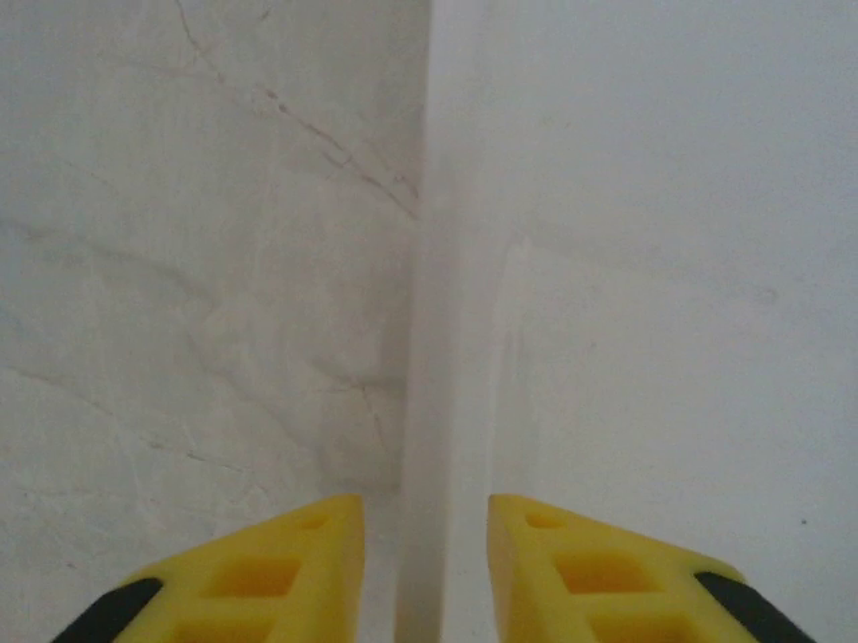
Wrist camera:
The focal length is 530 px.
How far is the white tub @ (x=436, y=335) from my fingertips in centimeters? Just the number.
4.8
